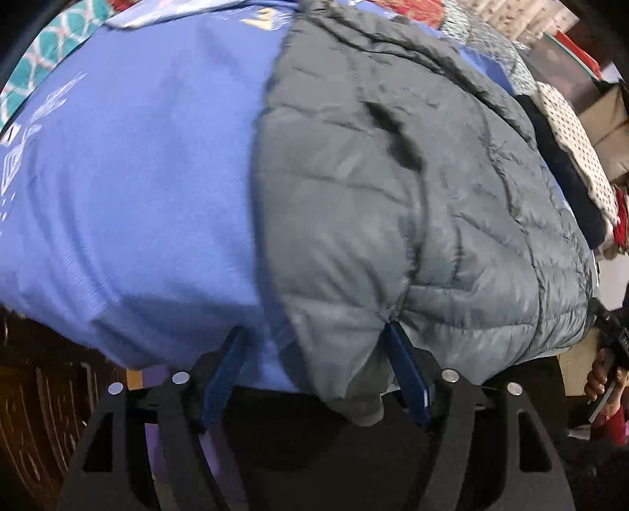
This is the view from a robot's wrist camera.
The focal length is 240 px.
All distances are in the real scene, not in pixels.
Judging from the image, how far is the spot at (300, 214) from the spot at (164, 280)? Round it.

~7 centimetres

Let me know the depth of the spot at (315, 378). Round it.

Depth: 10 centimetres.

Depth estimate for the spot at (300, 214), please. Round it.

Approximately 10 centimetres.

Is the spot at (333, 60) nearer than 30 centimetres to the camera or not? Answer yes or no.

yes

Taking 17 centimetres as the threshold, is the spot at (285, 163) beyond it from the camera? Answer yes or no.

no

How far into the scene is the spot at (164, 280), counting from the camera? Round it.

10 centimetres, roughly.

